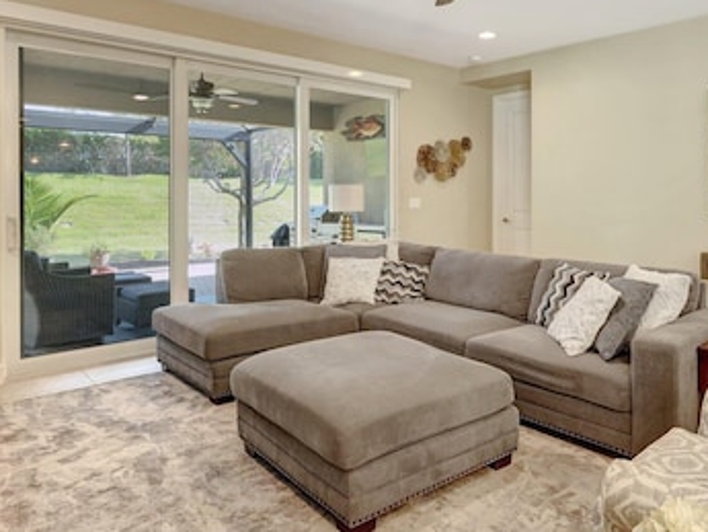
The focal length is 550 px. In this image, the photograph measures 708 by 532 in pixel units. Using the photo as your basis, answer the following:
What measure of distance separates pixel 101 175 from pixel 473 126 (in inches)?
166

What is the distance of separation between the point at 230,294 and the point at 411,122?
2.96 m

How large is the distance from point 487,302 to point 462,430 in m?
1.58

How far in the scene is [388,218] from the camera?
5.88 meters

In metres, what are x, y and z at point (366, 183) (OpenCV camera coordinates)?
(0.15, -0.90, 5.76)

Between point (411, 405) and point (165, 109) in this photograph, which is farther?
point (165, 109)

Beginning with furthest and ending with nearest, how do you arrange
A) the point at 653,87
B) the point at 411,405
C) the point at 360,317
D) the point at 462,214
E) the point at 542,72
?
the point at 462,214, the point at 542,72, the point at 653,87, the point at 360,317, the point at 411,405

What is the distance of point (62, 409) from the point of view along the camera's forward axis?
11.0ft

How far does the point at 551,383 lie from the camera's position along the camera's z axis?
277 centimetres

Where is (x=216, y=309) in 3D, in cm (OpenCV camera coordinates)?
(-90, 26, 377)

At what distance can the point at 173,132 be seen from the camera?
4.31 metres

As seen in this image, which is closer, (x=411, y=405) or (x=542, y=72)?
(x=411, y=405)

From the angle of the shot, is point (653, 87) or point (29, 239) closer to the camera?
point (29, 239)

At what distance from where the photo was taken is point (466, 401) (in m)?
2.32

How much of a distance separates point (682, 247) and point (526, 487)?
329 cm

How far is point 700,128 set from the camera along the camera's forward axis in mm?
4406

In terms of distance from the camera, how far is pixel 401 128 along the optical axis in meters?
5.82

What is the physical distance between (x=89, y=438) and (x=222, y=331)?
2.73 feet

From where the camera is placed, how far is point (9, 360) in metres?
3.89

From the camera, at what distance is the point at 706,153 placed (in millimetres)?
4391

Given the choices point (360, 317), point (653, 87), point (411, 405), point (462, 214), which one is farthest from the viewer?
point (462, 214)

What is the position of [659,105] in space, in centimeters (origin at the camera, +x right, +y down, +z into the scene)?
(274, -144, 462)

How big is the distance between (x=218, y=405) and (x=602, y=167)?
13.2ft
